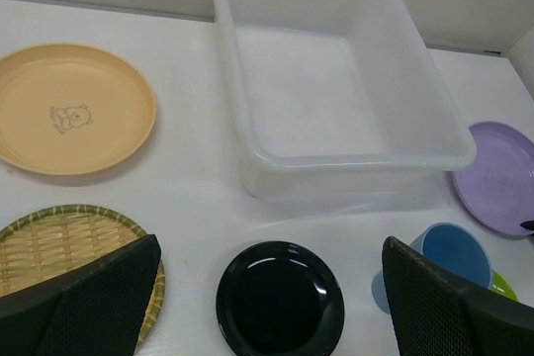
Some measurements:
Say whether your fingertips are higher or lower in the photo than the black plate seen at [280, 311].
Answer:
higher
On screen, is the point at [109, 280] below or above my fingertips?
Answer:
below
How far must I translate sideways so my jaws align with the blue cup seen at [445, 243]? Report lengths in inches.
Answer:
7.3 to the right
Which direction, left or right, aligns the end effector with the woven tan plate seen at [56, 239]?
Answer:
left
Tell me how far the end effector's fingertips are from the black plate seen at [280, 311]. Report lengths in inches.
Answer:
12.1
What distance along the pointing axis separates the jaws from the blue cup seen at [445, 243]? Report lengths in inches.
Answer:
6.2
